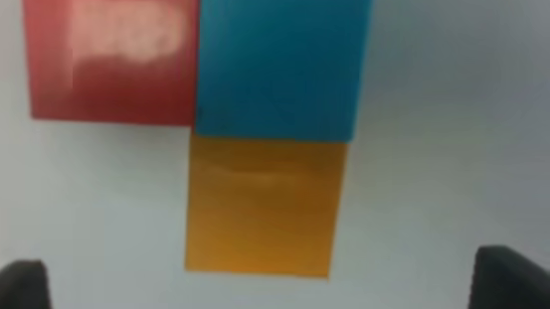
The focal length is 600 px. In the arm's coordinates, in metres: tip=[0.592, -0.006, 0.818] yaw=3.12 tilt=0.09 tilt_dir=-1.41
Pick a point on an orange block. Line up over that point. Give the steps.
Orange block: pixel (261, 203)
Going straight down, the gripper lands at: (249, 206)
Error right in the picture ≈ 0.003 m
Error up in the picture ≈ 0.000 m
Picture right, in the arm's axes = (cos(yaw), sin(yaw)) = (cos(3.12), sin(3.12)) = (-1.000, 0.022)
Picture up, in the arm's axes = (-sin(yaw), cos(yaw)) = (-0.022, -1.000)
Move = error right × picture right + error up × picture up = 0.003 × (-1.000, 0.022) + 0.000 × (-0.022, -1.000) = (-0.003, 0.000) m
Goal = tip + move = (0.592, -0.006) + (-0.003, 0.000) = (0.589, -0.006) m
Distance to move = √((-0.003)² + 0.000²) = 0.003 m
Already lined up (within 0.02 m)? 0.003 < 0.02, so yes
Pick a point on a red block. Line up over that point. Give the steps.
Red block: pixel (113, 34)
Going straight down, the gripper lands at: (249, 206)
Error right in the picture ≈ -0.032 m
Error up in the picture ≈ 0.044 m
Picture right, in the arm's axes = (cos(yaw), sin(yaw)) = (cos(3.12), sin(3.12)) = (-1.000, 0.022)
Picture up, in the arm's axes = (-sin(yaw), cos(yaw)) = (-0.022, -1.000)
Move = error right × picture right + error up × picture up = -0.032 × (-1.000, 0.022) + 0.044 × (-0.022, -1.000) = (0.031, -0.045) m
Goal = tip + move = (0.592, -0.006) + (0.031, -0.045) = (0.623, -0.051) m
Distance to move = √(0.031² + (-0.045)²) = 0.055 m
Already lined up (within 0.02 m)? 0.055 ≥ 0.02, so no
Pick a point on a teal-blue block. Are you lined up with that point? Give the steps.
Teal-blue block: pixel (280, 54)
Going straight down, the gripper lands at: (249, 206)
Error right in the picture ≈ 0.007 m
Error up in the picture ≈ 0.040 m
Picture right, in the arm's axes = (cos(yaw), sin(yaw)) = (cos(3.12), sin(3.12)) = (-1.000, 0.022)
Picture up, in the arm's axes = (-sin(yaw), cos(yaw)) = (-0.022, -1.000)
Move = error right × picture right + error up × picture up = 0.007 × (-1.000, 0.022) + 0.040 × (-0.022, -1.000) = (-0.008, -0.040) m
Goal = tip + move = (0.592, -0.006) + (-0.008, -0.040) = (0.584, -0.046) m
Distance to move = √((-0.008)² + (-0.040)²) = 0.041 m
Lined up (within 0.02 m)? 0.041 ≥ 0.02, so no
